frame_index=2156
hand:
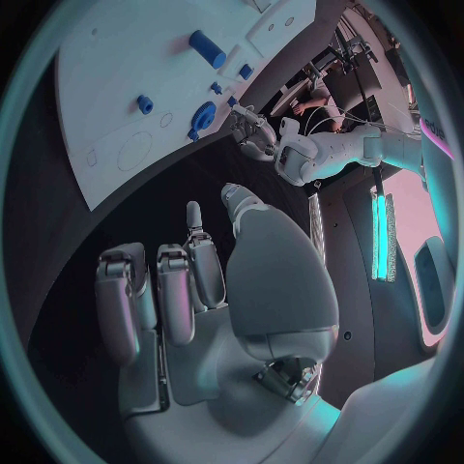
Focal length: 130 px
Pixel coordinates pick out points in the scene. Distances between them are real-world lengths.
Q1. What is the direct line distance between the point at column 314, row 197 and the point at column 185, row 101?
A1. 333.1 centimetres

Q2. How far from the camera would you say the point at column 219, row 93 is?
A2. 18.0 centimetres

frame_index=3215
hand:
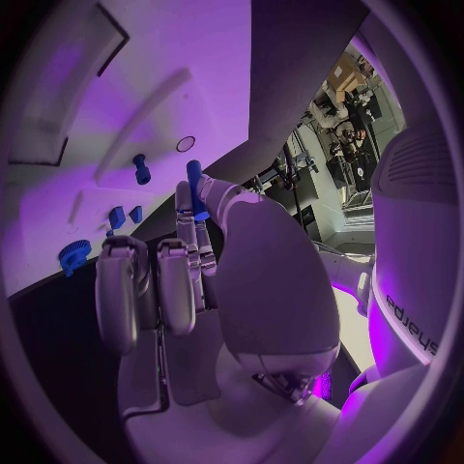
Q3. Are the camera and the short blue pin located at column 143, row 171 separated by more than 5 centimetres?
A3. yes

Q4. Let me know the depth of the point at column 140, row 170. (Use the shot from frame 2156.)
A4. 20.5 centimetres

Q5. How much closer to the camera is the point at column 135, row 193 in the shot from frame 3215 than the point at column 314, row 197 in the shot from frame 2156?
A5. 253.3 centimetres

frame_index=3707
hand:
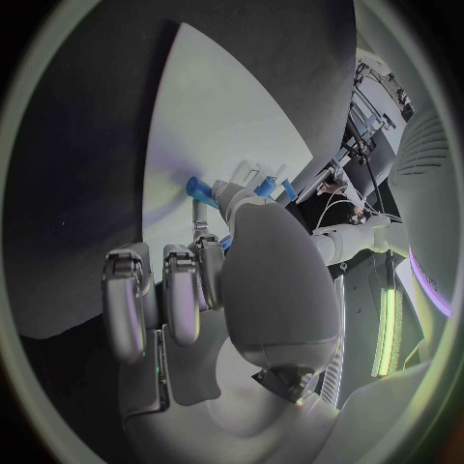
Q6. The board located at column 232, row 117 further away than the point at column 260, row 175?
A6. no

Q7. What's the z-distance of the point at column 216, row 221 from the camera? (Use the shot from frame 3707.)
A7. 23.8 centimetres

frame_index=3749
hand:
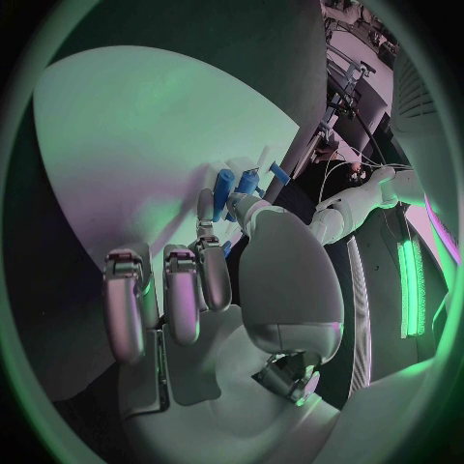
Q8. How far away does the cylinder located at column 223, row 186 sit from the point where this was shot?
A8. 11.3 centimetres

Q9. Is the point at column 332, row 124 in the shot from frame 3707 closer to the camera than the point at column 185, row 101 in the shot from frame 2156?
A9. no

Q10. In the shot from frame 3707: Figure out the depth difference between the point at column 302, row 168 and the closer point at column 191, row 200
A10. 16.1 centimetres

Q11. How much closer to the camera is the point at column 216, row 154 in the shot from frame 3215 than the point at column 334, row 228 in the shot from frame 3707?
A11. 16.8 centimetres

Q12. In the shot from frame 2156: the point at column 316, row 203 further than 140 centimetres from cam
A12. yes

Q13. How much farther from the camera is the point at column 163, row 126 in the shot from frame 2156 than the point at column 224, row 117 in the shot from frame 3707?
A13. 8.2 centimetres

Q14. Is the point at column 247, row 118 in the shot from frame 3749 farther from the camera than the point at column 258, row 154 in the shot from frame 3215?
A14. no

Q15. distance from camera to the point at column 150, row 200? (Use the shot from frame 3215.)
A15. 18.6 centimetres

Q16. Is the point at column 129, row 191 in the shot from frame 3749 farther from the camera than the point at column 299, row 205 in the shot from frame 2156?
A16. no

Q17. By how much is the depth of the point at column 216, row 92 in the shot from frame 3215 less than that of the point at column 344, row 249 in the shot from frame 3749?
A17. 200.3 centimetres

